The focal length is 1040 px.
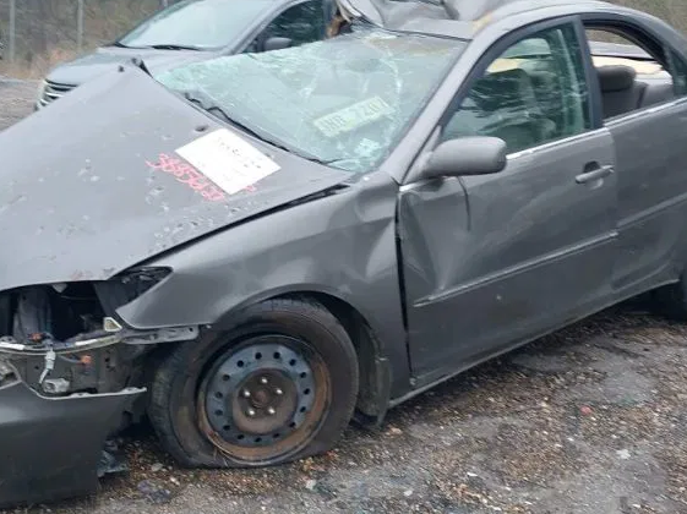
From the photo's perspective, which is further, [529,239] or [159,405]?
[529,239]

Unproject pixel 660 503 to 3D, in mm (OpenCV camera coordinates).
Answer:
(1101, 864, 3778)

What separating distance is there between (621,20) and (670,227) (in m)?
1.00

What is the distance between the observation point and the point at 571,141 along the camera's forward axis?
4.54 m

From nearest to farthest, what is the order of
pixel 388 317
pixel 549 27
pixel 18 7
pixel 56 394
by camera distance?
pixel 56 394, pixel 388 317, pixel 549 27, pixel 18 7

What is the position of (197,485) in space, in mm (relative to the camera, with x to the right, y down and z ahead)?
(-509, 798, 3589)

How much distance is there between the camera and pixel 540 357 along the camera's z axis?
504cm

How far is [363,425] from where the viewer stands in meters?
4.09

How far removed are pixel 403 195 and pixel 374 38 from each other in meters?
1.17

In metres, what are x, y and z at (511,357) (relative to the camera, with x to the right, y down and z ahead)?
(0.78, 0.48, 5.01)

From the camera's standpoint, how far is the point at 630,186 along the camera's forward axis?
4.79 meters

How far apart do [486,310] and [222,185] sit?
3.98ft

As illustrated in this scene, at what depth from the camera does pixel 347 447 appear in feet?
13.1

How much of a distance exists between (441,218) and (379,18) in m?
1.39

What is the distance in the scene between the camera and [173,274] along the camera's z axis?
3278 millimetres

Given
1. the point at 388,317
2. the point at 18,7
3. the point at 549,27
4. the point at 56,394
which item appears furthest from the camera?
the point at 18,7

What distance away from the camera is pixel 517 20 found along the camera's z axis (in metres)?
4.52

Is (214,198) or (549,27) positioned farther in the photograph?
(549,27)

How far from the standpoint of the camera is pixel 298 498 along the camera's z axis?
3.59m

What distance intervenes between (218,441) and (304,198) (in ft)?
2.95

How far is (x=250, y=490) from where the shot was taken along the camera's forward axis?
11.8 feet

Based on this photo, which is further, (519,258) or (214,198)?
(519,258)

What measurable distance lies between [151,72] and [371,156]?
4.23 feet
